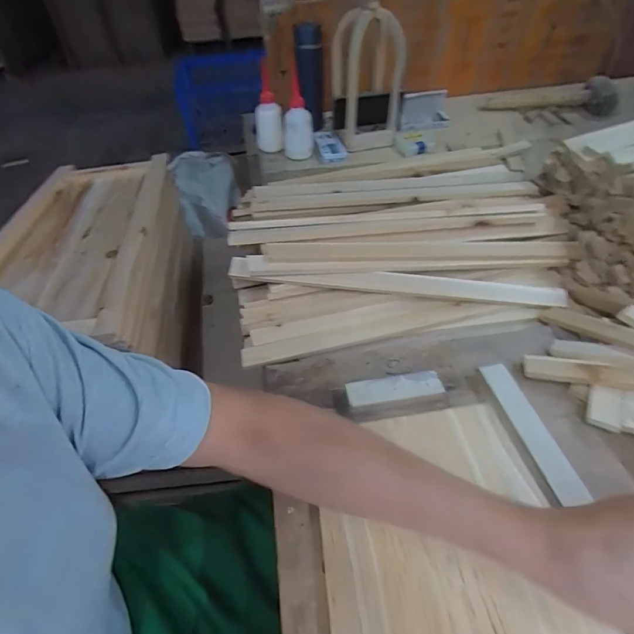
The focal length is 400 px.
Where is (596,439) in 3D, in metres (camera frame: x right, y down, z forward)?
(0.288, 0.126, 0.408)

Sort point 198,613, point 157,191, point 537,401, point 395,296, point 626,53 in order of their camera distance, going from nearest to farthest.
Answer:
point 198,613 → point 537,401 → point 395,296 → point 157,191 → point 626,53

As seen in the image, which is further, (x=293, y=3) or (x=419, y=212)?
(x=293, y=3)

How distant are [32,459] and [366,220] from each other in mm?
474

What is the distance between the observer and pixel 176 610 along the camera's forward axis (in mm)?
369

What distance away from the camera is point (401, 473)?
27.8 cm

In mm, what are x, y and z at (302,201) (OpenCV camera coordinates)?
(-22, -178, 613)

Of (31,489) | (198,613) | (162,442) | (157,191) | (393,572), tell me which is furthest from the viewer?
(157,191)

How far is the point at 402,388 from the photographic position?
1.453 feet

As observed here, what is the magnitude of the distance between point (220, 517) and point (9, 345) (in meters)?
0.340

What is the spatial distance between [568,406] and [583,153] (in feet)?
1.229

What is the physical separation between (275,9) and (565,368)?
1035mm

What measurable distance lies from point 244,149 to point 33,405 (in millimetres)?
2401

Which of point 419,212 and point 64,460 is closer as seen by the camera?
point 64,460

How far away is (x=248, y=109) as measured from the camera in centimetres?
209.4

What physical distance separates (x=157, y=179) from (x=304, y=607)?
0.678m

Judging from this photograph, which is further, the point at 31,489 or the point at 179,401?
the point at 179,401

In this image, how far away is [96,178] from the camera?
72.1 centimetres

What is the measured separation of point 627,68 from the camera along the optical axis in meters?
1.127

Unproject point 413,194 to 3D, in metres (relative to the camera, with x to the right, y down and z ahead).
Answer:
(0.152, -0.193, 0.625)

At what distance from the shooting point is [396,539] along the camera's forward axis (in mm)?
339

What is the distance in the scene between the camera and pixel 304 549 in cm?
35.2

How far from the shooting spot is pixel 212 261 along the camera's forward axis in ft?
3.147
